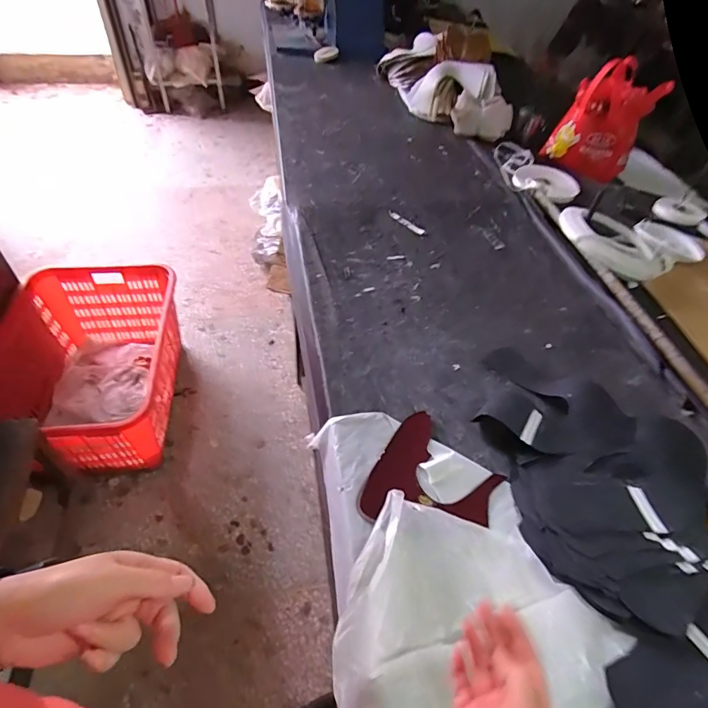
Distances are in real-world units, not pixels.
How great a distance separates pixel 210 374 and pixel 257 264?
641 mm

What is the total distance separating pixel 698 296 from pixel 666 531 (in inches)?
23.38

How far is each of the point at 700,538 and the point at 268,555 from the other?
0.975m

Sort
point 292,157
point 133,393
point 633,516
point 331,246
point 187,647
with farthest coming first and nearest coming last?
point 133,393
point 292,157
point 187,647
point 331,246
point 633,516

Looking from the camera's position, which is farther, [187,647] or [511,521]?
[187,647]

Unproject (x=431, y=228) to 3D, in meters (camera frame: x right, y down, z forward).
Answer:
(0.180, -0.293, 1.020)

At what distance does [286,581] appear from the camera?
1142 millimetres

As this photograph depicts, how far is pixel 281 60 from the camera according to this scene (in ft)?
6.190

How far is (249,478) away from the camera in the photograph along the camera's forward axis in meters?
1.342

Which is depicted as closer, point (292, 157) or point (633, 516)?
point (633, 516)

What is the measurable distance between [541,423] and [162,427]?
1.077m

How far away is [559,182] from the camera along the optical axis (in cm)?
114.8

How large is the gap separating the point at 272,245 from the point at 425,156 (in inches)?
39.60

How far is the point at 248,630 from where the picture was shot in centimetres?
107.1

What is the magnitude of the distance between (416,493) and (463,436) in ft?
0.395

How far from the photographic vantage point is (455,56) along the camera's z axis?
56.95 inches

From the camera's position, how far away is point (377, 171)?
3.795 ft

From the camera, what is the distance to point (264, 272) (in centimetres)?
201.2

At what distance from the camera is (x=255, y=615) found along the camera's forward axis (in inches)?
43.03

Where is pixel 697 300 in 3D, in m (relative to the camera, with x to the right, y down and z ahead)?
(0.701, -0.109, 0.894)

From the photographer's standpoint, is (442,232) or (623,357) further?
(442,232)

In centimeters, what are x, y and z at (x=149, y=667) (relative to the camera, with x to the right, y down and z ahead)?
(-48.1, 73.8, 103.0)

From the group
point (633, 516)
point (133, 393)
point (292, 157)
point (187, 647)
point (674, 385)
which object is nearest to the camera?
point (633, 516)
